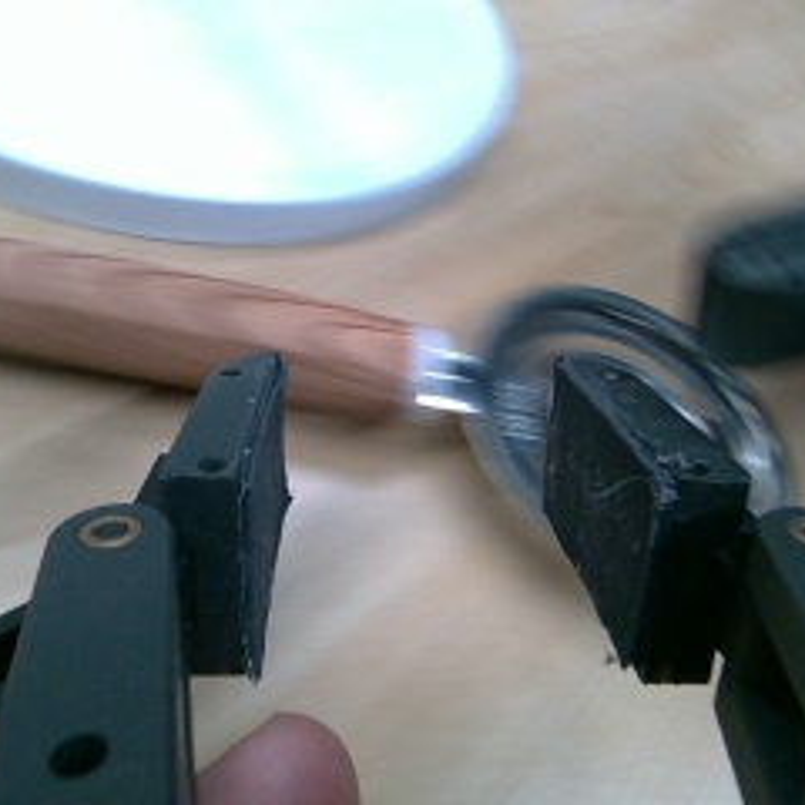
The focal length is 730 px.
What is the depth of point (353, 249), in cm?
17.4
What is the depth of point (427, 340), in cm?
13.1
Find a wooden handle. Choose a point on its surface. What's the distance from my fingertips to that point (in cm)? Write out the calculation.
Where the fingertips would meet: at (410, 415), depth ~ 11.2 cm
Wooden handle: at (105, 313), depth ~ 12.4 cm
Forward = object depth - fingertip depth = 12.4 - 11.2 = 1.2 cm
Right of the fingertips ~ -5.1 cm
Down from the fingertips ~ -1.7 cm
Total distance = sqrt(forward**2 + right**2 + down**2) = sqrt(1.2**2 + (-5.1)**2 + (-1.7)**2) = 5.5 cm
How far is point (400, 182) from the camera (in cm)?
17.7
